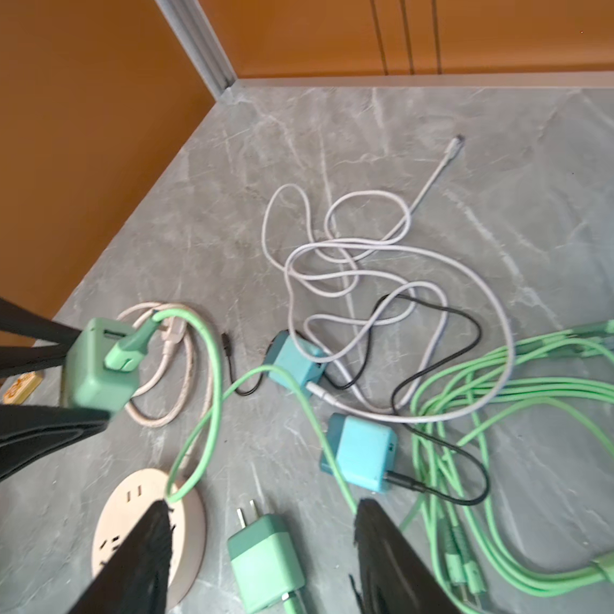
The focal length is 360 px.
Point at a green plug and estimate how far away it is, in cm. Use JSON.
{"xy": [262, 552], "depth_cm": 25.0}
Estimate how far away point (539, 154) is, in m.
0.31
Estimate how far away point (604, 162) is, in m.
0.28
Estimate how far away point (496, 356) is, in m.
0.25
